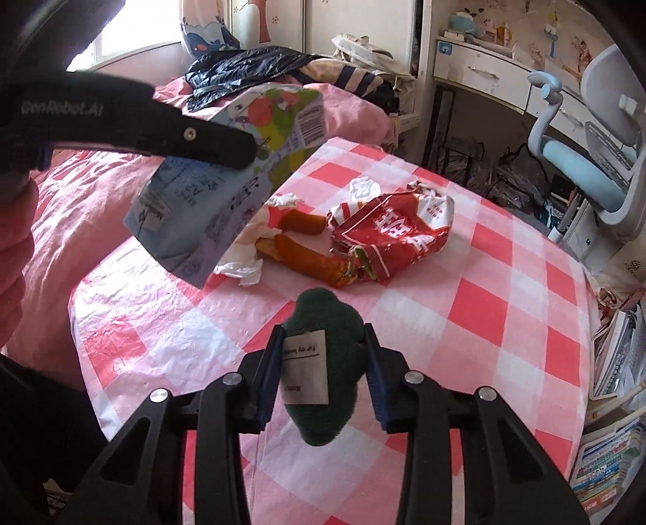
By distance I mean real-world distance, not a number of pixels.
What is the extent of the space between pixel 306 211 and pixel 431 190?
13.6 centimetres

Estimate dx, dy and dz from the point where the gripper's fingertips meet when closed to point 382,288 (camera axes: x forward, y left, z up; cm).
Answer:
(7.0, -4.8, 2.3)

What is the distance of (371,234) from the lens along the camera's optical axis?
0.22 metres

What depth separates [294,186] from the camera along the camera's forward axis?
0.983 feet

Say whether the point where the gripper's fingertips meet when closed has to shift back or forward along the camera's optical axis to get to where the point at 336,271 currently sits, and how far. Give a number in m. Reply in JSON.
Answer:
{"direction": "forward", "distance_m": 0.066}

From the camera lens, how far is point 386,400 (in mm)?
69

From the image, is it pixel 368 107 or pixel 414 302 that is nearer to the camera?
pixel 414 302

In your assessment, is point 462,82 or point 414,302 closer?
point 414,302

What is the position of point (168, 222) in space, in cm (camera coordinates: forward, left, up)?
(9.0, 6.6, 2.1)

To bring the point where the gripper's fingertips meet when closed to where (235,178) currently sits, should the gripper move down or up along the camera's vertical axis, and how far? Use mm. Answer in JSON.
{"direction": "up", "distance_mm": 80}

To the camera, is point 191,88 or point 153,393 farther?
point 191,88

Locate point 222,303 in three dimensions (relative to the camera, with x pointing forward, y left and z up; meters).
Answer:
(0.184, 0.079, -0.025)

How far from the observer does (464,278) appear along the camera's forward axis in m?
0.21

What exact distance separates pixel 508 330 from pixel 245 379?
211 millimetres

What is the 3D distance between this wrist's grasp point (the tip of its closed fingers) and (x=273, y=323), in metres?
0.06

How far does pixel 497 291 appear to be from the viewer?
0.20m

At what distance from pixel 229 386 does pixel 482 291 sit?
0.723 ft

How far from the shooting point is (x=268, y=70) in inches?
20.89

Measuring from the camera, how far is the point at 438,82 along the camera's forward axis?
2.570 ft

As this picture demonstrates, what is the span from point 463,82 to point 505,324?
1.02 meters

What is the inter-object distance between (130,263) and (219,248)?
0.18m

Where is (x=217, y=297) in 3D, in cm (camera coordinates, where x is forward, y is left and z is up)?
(18.7, 8.5, -2.1)

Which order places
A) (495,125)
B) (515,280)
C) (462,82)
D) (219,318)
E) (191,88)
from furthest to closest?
(495,125) > (191,88) > (462,82) > (515,280) > (219,318)

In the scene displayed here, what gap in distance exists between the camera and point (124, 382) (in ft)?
0.42

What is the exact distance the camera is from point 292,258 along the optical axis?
20.3 centimetres

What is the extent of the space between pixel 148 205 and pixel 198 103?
0.58 m

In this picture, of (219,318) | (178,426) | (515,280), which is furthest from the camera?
(515,280)
